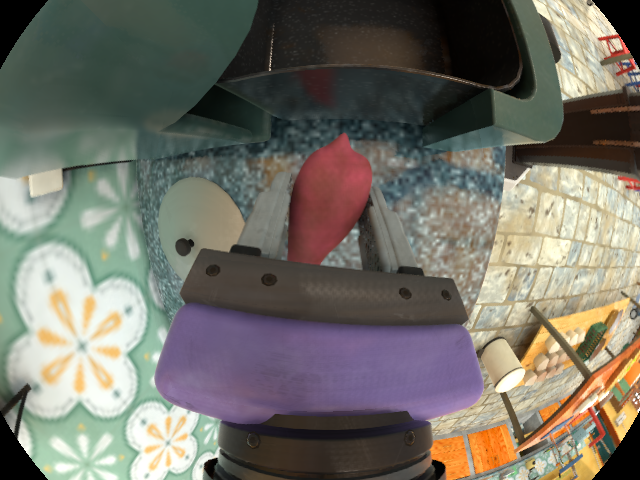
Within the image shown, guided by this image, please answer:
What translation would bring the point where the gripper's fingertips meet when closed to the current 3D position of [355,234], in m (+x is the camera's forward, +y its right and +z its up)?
(0.128, 0.041, -0.024)

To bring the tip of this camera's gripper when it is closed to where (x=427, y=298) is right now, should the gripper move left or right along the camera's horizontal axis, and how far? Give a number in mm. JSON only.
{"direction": "right", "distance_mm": 32}

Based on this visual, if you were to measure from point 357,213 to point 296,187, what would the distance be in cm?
4.0

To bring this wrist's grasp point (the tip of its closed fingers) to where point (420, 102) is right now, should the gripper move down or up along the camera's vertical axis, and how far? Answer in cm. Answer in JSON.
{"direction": "up", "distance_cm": 7.0}

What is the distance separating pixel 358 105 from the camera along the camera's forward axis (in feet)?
0.509

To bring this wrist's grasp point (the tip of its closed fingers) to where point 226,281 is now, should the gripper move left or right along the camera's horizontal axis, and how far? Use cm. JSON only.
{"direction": "left", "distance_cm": 3.2}

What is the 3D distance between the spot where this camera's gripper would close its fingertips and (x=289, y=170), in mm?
137

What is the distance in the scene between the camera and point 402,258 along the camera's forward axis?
0.092 metres

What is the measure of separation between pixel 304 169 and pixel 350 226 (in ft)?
0.147

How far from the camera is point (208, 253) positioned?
6.5 cm

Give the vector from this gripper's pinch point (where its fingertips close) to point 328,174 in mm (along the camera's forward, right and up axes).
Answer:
(-27, 0, 7)

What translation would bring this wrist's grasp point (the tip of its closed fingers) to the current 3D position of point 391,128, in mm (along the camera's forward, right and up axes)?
(80, 82, 103)

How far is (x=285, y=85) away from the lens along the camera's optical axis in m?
0.114

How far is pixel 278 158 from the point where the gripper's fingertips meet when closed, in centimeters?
14.8

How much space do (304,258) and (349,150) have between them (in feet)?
0.243

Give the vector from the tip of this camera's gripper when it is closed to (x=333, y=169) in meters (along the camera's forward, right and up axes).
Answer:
(-0.028, 0.003, 0.010)

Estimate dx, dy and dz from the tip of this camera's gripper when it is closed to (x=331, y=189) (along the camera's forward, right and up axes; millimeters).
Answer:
(-26, 2, -2)

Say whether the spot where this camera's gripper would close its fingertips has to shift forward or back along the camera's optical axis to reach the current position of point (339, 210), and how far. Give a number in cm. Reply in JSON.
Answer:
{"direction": "back", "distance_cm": 2.4}

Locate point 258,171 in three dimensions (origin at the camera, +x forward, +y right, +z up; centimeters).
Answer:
(27.4, -8.2, 9.1)

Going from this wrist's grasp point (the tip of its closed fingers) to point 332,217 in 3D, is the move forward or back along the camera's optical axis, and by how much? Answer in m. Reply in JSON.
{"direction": "back", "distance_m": 0.022}
